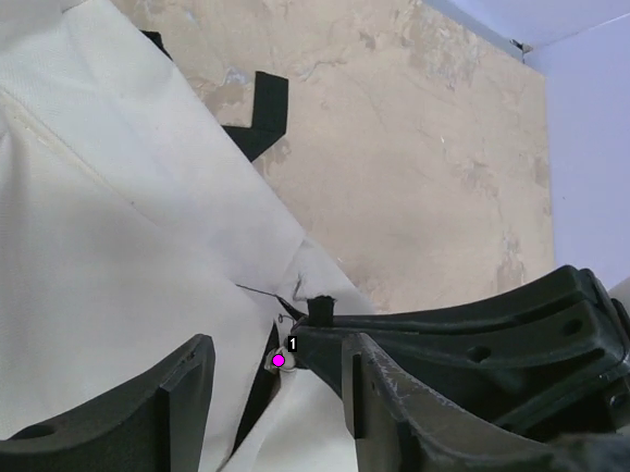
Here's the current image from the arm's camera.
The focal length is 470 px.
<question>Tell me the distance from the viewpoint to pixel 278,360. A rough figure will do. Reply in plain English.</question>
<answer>The distance between the camera and pixel 278,360 comes out to 9 inches.</answer>
